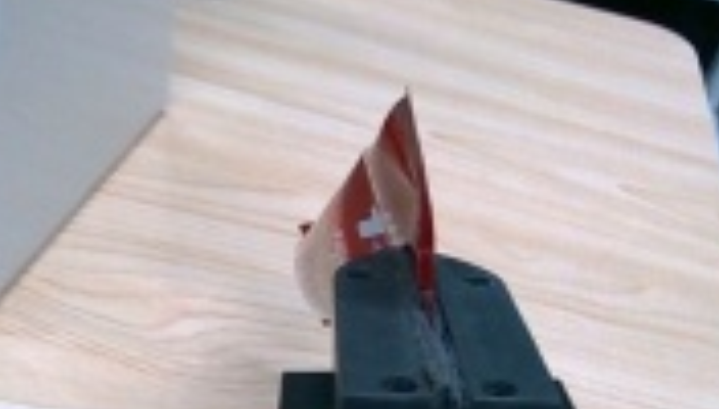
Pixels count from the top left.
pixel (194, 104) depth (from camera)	0.336 metres.
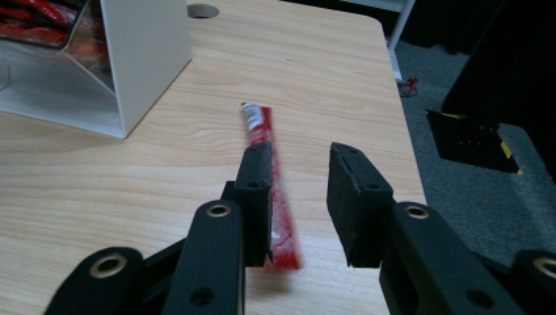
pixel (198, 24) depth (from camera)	0.348 metres.
